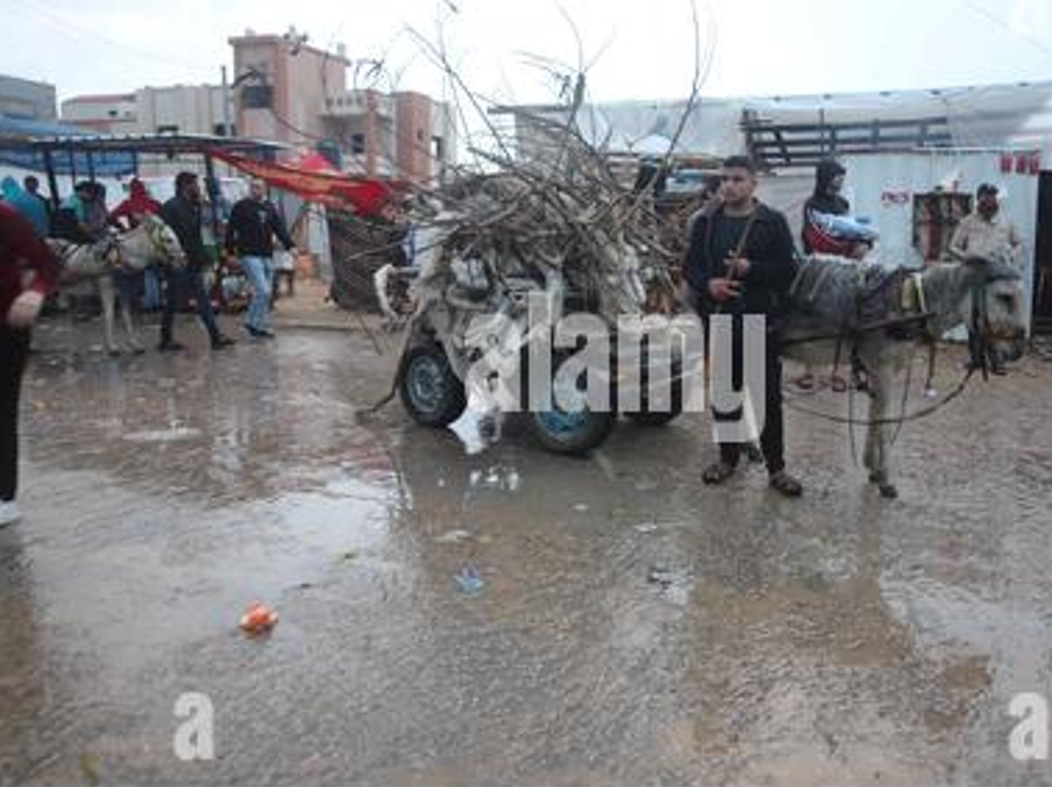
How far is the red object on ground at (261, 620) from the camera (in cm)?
414.1
